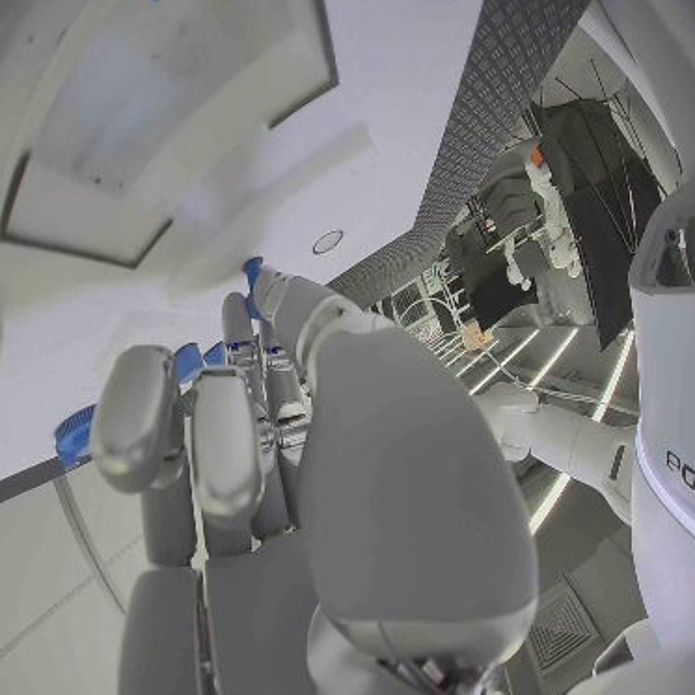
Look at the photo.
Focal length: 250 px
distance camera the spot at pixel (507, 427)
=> Roughly 41.1 centimetres from the viewpoint.
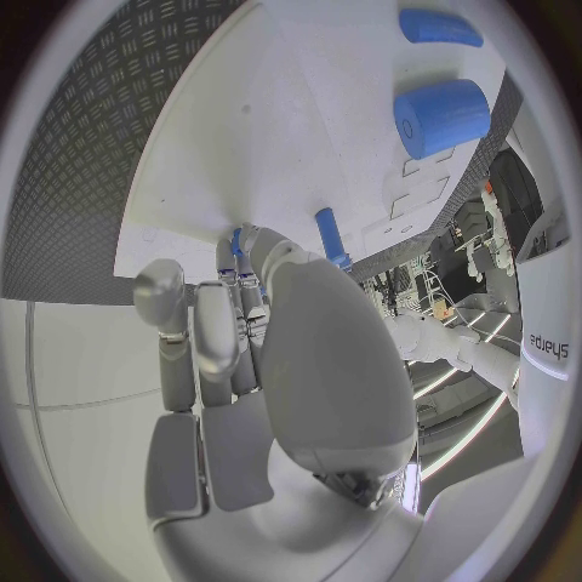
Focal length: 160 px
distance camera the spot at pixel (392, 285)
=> Roughly 76.9 centimetres from the viewpoint.
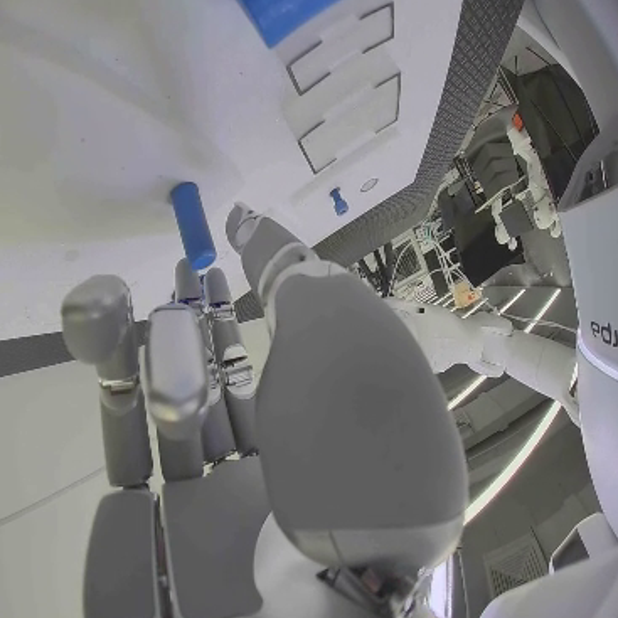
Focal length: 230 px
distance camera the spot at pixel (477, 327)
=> Roughly 44.8 centimetres from the viewpoint.
